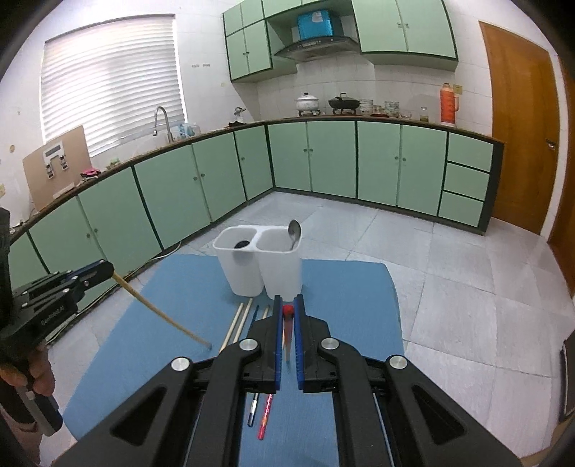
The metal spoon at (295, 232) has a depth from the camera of 38 cm.
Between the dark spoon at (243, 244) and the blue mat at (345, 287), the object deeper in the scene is the blue mat.
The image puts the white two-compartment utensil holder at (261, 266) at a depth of 37 cm.
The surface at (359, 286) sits 42 cm from the camera.
